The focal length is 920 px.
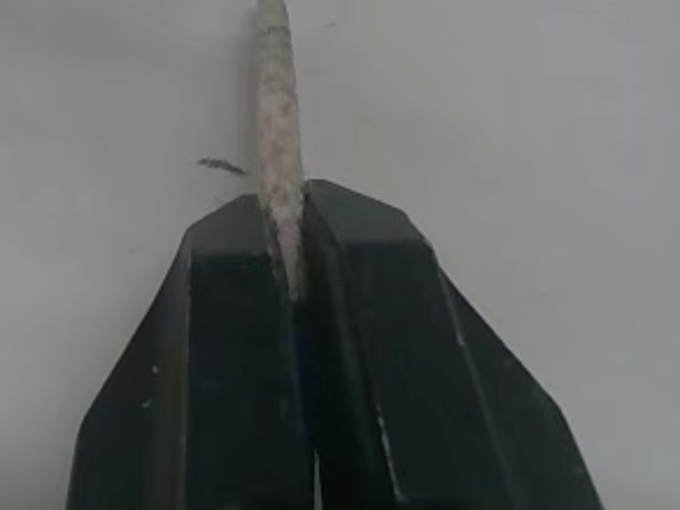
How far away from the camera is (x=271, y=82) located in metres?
0.11

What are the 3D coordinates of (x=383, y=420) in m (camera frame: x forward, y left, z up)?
(0.064, -0.003, -0.011)

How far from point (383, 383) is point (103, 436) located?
2.0 cm

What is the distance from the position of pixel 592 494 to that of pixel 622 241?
0.06 m

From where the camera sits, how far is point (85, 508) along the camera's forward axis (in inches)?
2.44

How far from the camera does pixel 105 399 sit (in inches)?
2.68

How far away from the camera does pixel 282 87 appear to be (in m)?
0.11

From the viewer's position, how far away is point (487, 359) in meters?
0.07

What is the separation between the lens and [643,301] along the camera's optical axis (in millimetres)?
121

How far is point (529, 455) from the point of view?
0.07 metres

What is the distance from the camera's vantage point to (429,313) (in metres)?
0.07

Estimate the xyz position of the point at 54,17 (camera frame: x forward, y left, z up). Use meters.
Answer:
(0.122, 0.040, 0.033)

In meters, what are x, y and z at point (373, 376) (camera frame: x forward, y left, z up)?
(0.066, -0.002, -0.008)

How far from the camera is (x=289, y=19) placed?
12.9 centimetres

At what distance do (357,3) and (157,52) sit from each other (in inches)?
1.24

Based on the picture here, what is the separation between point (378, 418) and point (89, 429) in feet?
0.07
